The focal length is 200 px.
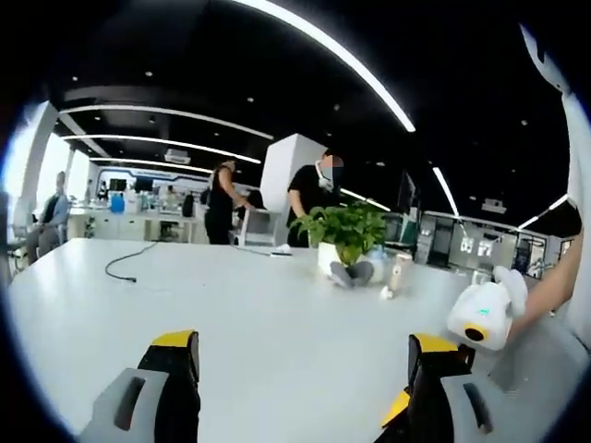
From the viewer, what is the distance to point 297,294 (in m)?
0.526

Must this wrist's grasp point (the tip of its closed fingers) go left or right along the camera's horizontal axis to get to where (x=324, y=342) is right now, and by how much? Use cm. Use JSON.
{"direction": "right", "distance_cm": 3.5}

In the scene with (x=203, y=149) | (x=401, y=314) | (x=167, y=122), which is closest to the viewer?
(x=401, y=314)

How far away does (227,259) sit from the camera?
0.756 metres

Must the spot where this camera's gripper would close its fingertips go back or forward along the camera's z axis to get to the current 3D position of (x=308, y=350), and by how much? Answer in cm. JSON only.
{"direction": "forward", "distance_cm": 15.9}

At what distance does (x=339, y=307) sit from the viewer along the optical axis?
477 mm

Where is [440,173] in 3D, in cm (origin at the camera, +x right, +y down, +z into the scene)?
(291.4, -142.2, 332.6)

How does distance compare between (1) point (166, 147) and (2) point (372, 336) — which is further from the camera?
(1) point (166, 147)

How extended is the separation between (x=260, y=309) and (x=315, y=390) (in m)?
0.239

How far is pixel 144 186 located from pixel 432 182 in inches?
287.63

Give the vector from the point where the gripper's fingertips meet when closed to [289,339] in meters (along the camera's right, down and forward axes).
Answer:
(-0.027, 0.126, 0.185)

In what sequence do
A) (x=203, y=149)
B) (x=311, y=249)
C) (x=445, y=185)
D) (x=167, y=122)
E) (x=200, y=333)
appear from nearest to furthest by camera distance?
(x=200, y=333) < (x=311, y=249) < (x=167, y=122) < (x=445, y=185) < (x=203, y=149)

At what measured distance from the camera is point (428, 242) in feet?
19.213

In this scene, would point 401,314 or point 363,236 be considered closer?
point 401,314

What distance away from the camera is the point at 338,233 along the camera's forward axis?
0.724 m

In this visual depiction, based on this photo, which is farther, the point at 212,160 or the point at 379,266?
the point at 212,160

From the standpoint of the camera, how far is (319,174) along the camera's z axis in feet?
5.560

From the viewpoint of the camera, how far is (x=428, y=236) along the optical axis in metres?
5.861

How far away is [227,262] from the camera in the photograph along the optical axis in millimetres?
713

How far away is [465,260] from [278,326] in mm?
5716

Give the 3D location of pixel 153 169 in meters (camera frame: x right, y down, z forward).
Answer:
(-3.971, -1.817, 3.638)

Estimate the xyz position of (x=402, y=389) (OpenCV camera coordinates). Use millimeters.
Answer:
(136, 213, 188)

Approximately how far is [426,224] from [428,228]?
0.570ft

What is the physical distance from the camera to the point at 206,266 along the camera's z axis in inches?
24.16

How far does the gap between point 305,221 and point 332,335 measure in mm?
539

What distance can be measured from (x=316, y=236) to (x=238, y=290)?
373 millimetres

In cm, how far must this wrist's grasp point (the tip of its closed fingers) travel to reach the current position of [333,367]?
19.1
